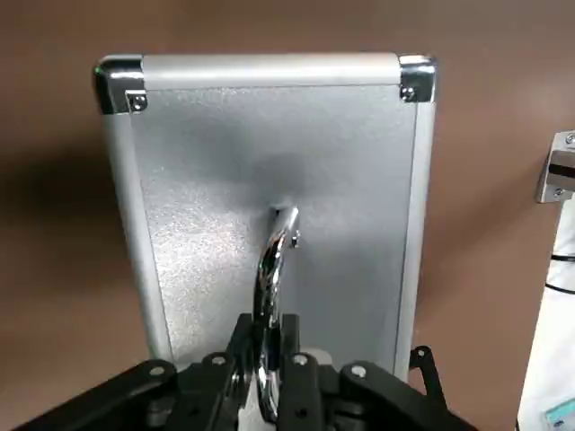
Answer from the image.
Guess how far the lid at (269, 171) is from the lens. I need it in centimeters. Round it. Reply in plain English.
Answer:
Around 16 cm.
Point (507, 145) is how far from the camera (centimeters)? Round it. Reply in plain English.
Answer:
I'd say 36 cm.
How far from the camera would you say point (373, 367) is (centimeters)? Round it. Reply in plain English.
Answer:
Close to 10 cm.
At what distance from the camera does point (124, 182) appear (centimeters)? Round it. Reply in plain English.
Answer:
Maybe 15 cm.
Given point (230, 19) and point (465, 380), return the one closer to the camera. Reply in plain English.
Answer:
Point (230, 19), by the look of it.
So is point (34, 171) further from the camera than 13 cm, would you say? (yes/no)
Answer:
Yes
How far does the camera sit from point (498, 137) (centimeters)? Round it. Reply in plain English.
Answer:
36 cm from the camera.
